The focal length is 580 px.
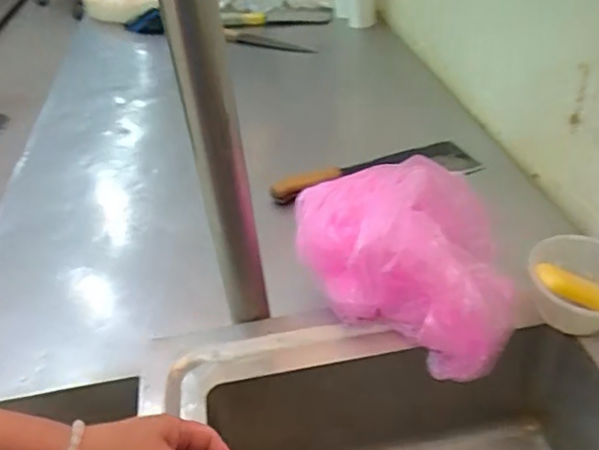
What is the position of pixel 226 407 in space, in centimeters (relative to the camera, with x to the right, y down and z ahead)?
(-8.2, 20.4, 65.0)

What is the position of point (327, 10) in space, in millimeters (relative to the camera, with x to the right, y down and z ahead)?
(86, -650, 1743)

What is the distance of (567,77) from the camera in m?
0.886

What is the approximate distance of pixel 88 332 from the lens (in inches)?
56.07

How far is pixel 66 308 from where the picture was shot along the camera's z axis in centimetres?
143.4

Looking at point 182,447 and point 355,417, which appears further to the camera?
point 355,417

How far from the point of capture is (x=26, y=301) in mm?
1437

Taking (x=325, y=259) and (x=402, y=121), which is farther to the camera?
(x=402, y=121)

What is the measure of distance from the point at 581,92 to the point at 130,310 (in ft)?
3.520

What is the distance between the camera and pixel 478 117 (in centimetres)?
113.8

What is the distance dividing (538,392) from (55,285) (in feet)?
3.749

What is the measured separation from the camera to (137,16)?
1789 mm

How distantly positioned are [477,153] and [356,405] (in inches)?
23.25

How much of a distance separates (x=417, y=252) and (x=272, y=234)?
0.407 m

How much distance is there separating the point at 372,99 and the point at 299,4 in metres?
0.544

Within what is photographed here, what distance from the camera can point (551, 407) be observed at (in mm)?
743

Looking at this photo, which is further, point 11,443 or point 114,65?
point 114,65

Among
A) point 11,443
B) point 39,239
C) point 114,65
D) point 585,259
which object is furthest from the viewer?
point 114,65

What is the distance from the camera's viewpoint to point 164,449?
44.0 cm

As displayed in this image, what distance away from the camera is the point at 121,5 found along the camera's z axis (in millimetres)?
1821

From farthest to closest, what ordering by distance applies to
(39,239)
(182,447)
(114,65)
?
(114,65), (39,239), (182,447)

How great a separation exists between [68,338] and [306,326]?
0.967 meters

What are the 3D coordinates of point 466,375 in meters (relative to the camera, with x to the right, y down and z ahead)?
(0.177, 0.160, 0.624)
